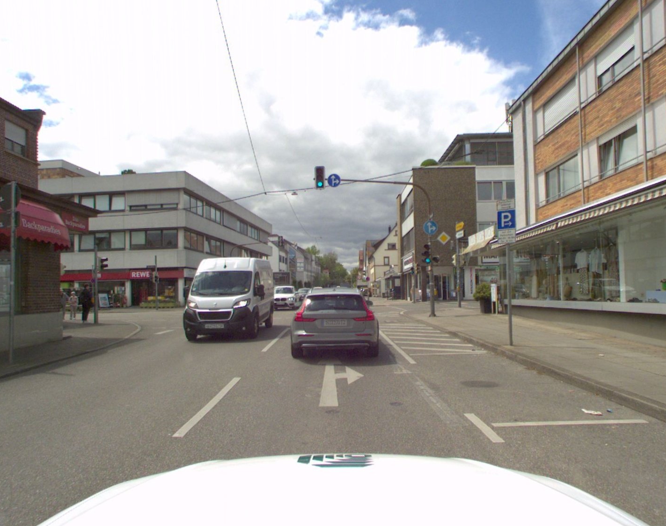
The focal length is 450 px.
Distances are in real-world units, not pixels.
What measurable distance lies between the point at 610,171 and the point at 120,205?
133 feet

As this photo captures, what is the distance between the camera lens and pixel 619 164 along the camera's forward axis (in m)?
14.7

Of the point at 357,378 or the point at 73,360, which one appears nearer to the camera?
the point at 357,378

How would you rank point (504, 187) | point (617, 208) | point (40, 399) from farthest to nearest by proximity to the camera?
point (504, 187) > point (617, 208) > point (40, 399)

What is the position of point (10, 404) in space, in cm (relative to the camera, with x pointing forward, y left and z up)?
(617, 448, -194)

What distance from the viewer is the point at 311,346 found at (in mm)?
8713

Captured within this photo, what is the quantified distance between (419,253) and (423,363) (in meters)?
28.9

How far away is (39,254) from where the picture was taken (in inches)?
482

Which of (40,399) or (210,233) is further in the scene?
(210,233)

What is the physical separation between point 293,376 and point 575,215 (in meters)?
8.20

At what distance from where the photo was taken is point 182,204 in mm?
42431

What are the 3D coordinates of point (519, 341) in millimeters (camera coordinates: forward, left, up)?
(10517, -4334, -1807)

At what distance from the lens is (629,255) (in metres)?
10.8

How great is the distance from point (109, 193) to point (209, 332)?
117ft

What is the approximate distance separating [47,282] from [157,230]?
31303 mm

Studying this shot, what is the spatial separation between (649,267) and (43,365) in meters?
13.7

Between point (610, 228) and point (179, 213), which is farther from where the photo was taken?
point (179, 213)

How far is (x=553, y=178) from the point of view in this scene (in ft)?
72.2

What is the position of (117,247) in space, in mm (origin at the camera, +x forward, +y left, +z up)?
(42807, 20390, 1401)

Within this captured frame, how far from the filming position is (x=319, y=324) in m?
8.50

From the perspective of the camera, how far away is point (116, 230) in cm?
4232

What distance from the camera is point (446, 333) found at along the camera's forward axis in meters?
13.8

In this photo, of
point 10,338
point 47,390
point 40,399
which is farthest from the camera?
point 10,338
